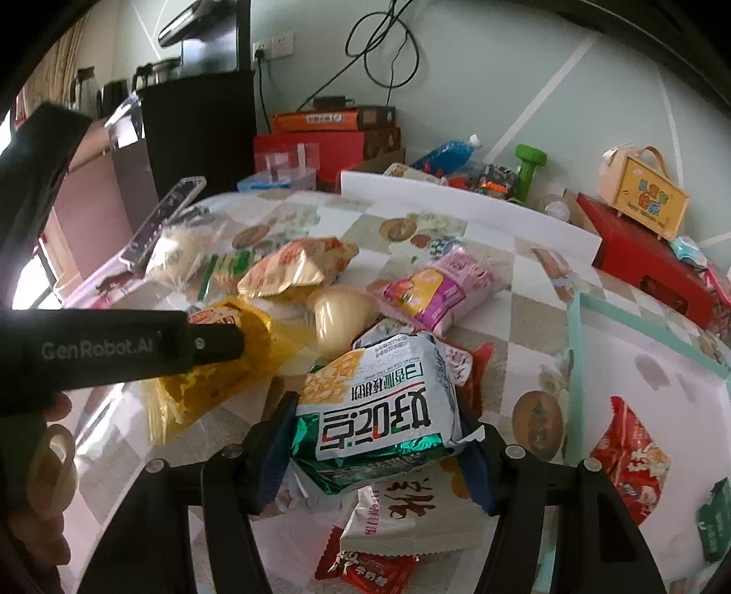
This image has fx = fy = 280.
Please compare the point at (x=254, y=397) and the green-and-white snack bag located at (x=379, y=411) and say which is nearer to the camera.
the green-and-white snack bag located at (x=379, y=411)
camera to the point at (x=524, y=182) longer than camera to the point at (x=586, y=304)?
yep
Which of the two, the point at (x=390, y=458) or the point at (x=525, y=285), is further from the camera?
the point at (x=525, y=285)
